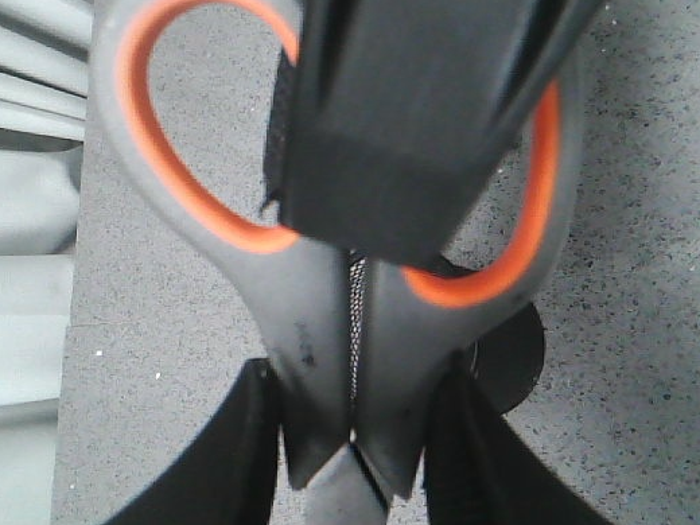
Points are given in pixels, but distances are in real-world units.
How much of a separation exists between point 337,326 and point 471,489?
0.119 ft

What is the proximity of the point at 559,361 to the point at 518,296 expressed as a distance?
0.858 ft

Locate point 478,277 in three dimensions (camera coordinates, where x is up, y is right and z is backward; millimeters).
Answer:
(-3, 22, -111)

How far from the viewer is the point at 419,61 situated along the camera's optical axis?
0.257 feet

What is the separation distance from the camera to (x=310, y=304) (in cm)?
10.8

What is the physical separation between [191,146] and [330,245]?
468 mm

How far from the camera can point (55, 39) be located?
66.4 centimetres

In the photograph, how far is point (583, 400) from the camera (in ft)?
1.127

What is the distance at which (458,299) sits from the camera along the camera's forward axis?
109mm

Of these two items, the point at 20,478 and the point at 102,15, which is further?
the point at 102,15

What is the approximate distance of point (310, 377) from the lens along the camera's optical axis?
0.374ft

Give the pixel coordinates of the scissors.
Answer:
(319, 318)

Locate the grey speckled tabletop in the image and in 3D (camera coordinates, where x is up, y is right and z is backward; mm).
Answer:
(681, 333), at (-34, 160, -322)

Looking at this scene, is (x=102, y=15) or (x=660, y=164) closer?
(x=660, y=164)

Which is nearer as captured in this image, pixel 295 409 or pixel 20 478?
pixel 295 409

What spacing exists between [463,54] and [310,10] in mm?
19

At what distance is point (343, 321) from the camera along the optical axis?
0.111 meters

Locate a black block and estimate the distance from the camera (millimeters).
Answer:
[399,89], 80 millimeters

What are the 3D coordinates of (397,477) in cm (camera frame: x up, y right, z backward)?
(-4.0, 0.9, -12.8)

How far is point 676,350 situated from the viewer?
1.058 feet
